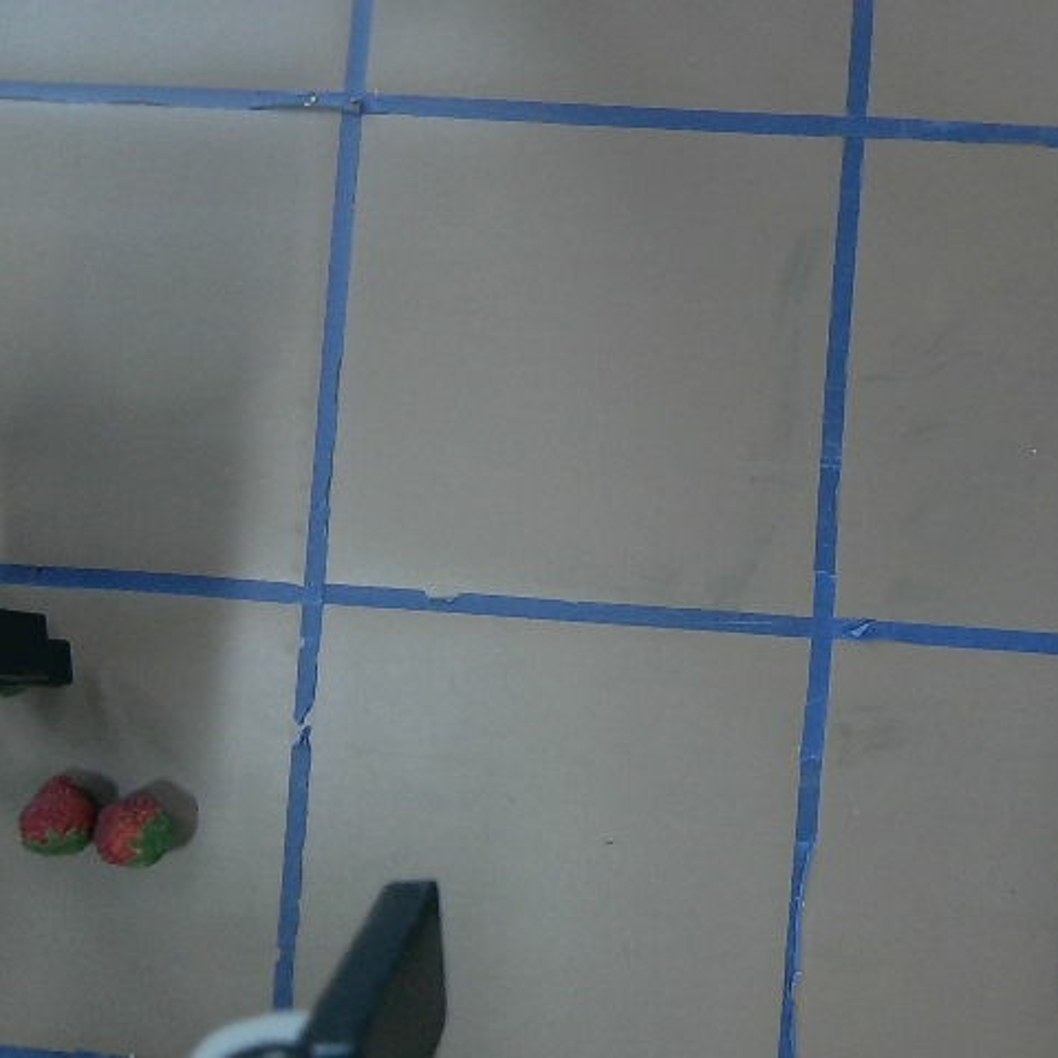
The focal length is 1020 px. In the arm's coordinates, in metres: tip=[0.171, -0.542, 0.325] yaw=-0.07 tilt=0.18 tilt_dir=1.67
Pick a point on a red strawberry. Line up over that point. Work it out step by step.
Red strawberry: pixel (56, 821)
Where the gripper would land: (725, 704)
Offset right in the picture ≈ -0.310 m
Offset up in the picture ≈ -0.045 m
Picture right, in the arm's axes = (cos(yaw), sin(yaw)) = (cos(-0.07), sin(-0.07)) = (0.998, -0.070)
Picture up, in the arm's axes = (-sin(yaw), cos(yaw)) = (0.070, 0.998)
Move = offset right × picture right + offset up × picture up = -0.310 × (0.998, -0.070) + (-0.045) × (0.070, 0.998) = (-0.313, -0.023) m
New position = tip + move = (0.171, -0.542) + (-0.313, -0.023) = (-0.142, -0.565) m
Distance to move = √((-0.313)² + (-0.023)²) = 0.314 m
Lined up before the move (within 0.02 m)? 0.314 ≥ 0.02, so no
